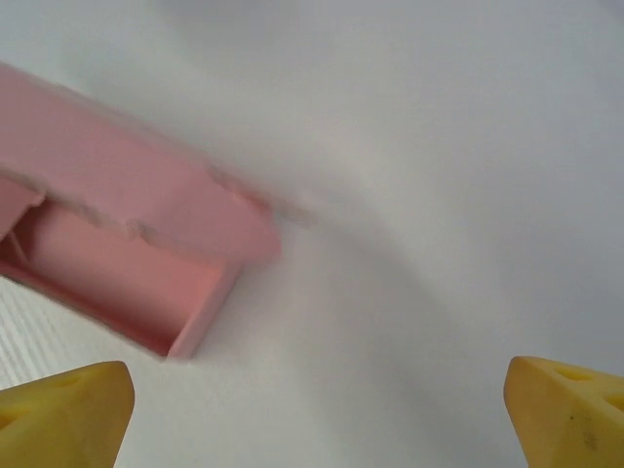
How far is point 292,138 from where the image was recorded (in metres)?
0.28

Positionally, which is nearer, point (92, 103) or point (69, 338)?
point (69, 338)

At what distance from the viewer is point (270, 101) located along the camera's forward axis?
28.7cm

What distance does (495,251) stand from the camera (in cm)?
26.3

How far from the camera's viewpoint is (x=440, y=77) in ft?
1.03

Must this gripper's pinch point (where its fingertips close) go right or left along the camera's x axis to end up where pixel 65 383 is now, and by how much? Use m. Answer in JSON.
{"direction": "left", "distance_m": 0.053}

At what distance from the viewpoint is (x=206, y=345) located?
0.22 m

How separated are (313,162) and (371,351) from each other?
134 mm

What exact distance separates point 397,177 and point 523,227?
0.10 m

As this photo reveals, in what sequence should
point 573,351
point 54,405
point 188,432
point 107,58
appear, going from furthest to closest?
point 107,58 > point 573,351 > point 188,432 > point 54,405

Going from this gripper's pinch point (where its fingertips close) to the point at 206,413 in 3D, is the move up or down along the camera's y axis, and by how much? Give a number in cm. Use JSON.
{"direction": "down", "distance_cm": 6.4}

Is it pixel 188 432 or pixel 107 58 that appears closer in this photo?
pixel 188 432

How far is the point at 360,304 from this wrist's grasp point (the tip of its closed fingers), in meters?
0.15

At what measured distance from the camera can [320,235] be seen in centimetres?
25.4

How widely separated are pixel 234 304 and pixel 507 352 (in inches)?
6.85

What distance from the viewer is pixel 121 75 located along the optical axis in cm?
28.0

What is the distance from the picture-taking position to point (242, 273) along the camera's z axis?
9.39 inches

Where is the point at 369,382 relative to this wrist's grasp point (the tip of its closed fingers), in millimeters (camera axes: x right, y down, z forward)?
(31, 52, 130)

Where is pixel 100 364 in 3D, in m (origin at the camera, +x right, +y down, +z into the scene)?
(-0.049, 0.030, 0.088)

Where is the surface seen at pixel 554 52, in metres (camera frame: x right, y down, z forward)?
(0.217, -0.164, 0.340)

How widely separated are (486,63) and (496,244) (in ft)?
0.55

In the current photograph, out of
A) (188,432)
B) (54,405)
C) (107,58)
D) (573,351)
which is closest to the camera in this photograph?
(54,405)

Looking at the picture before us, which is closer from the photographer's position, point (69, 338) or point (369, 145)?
point (69, 338)

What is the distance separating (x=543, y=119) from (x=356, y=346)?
0.24m

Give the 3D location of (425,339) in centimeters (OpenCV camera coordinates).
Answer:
(6.9, 6.6, 23.6)

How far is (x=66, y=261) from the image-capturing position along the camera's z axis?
22.8cm

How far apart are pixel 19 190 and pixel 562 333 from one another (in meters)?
0.35
